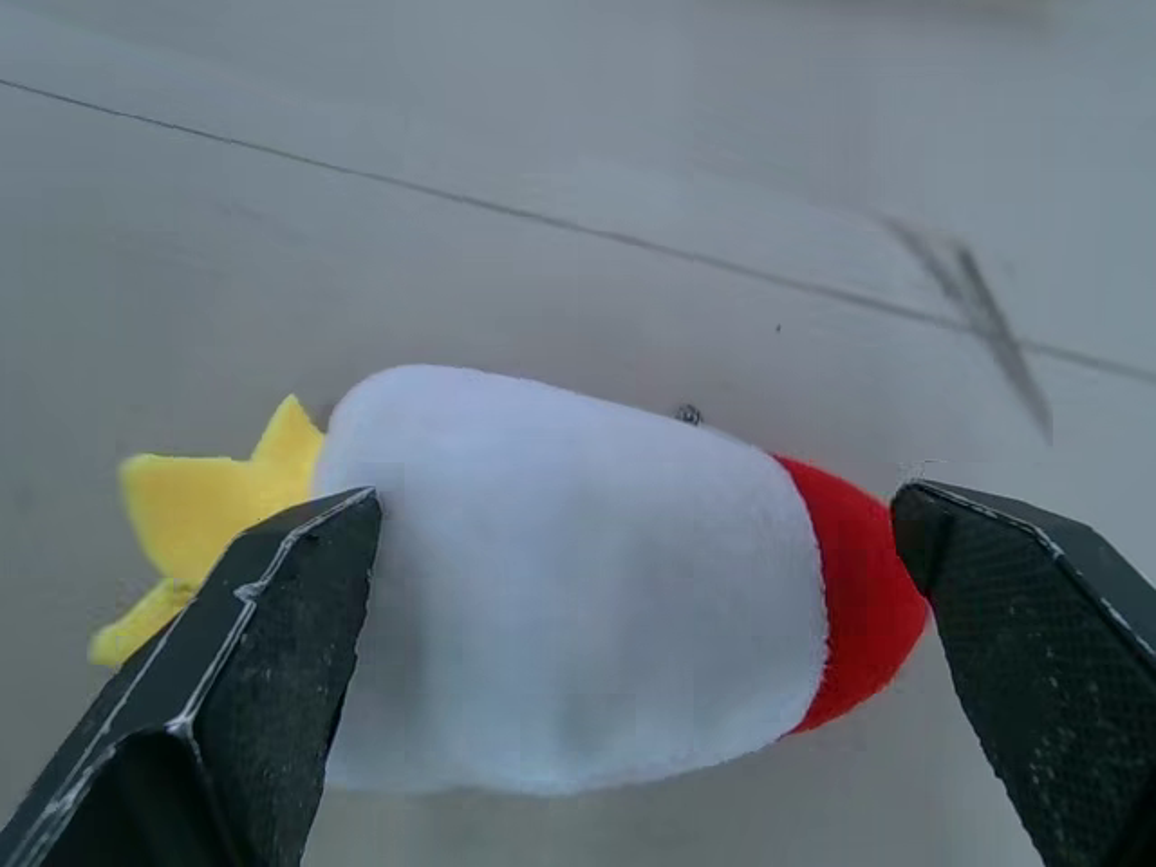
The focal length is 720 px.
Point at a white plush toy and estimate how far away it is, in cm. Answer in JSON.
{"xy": [580, 598], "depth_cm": 9.3}
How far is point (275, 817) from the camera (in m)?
0.066
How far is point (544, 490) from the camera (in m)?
0.099
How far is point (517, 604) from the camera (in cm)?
9.3
